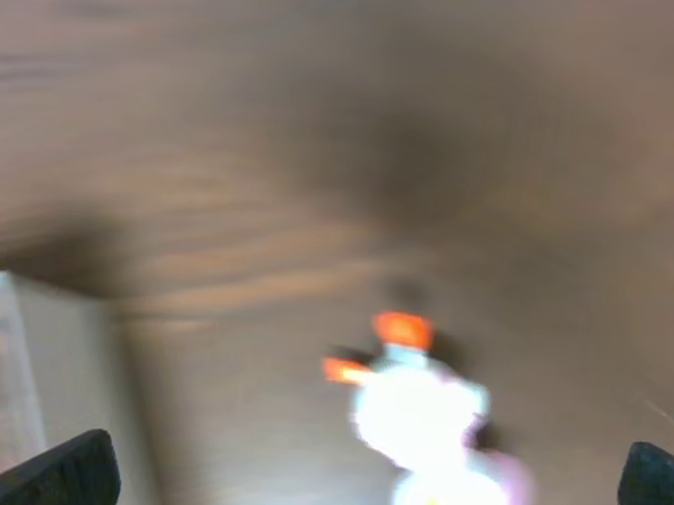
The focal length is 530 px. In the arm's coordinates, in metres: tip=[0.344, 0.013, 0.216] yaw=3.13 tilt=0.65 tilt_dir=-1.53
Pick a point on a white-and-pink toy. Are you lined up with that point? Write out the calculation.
White-and-pink toy: pixel (460, 497)
Spot straight below the gripper: (378, 431)
Offset right in the picture ≈ 0.041 m
Offset up in the picture ≈ -0.032 m
Picture right, in the arm's axes = (cos(yaw), sin(yaw)) = (cos(3.13), sin(3.13)) = (-1.000, 0.012)
Picture up, in the arm's axes = (-sin(yaw), cos(yaw)) = (-0.012, -1.000)
Move = offset right × picture right + offset up × picture up = 0.041 × (-1.000, 0.012) + (-0.032) × (-0.012, -1.000) = (-0.041, 0.032) m
Target = tip + move = (0.344, 0.013) + (-0.041, 0.032) = (0.303, 0.045) m
Distance to move = √((-0.041)² + 0.032²) = 0.052 m
Lined up (within 0.02 m)? 0.052 ≥ 0.02, so no
